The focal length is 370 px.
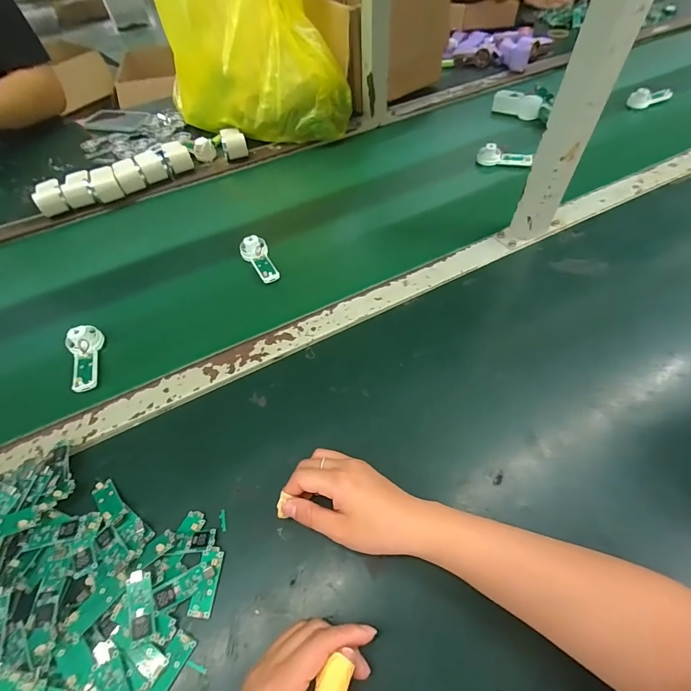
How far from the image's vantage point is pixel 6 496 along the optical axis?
0.344m

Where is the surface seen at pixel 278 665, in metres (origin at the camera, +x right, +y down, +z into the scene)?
(-0.044, 0.212, 0.246)

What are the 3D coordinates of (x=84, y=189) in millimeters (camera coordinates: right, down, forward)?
(-442, -264, 629)

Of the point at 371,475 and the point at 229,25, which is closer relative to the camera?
the point at 371,475

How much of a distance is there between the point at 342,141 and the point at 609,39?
0.541 m

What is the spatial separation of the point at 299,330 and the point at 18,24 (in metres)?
1.028

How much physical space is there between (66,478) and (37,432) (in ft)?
0.292

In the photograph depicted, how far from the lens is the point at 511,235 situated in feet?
1.789

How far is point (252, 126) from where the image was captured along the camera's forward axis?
2.434 ft

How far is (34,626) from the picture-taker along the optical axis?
0.963 feet

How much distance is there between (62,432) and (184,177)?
0.519 m

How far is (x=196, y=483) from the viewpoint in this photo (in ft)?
1.209

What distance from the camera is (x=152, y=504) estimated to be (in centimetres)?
36.1

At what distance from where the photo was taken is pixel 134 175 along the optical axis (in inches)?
25.91

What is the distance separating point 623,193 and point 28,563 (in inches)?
35.26

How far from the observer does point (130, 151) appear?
30.10 inches

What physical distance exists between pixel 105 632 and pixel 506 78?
1188mm

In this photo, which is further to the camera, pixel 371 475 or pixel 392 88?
pixel 392 88

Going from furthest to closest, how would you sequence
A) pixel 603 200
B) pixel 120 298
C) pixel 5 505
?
pixel 603 200 → pixel 120 298 → pixel 5 505

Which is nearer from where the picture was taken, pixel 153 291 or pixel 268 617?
pixel 268 617

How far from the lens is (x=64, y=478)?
1.210ft

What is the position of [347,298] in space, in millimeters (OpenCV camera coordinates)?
(3, -63, 505)

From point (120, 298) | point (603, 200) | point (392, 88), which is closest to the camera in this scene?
point (120, 298)
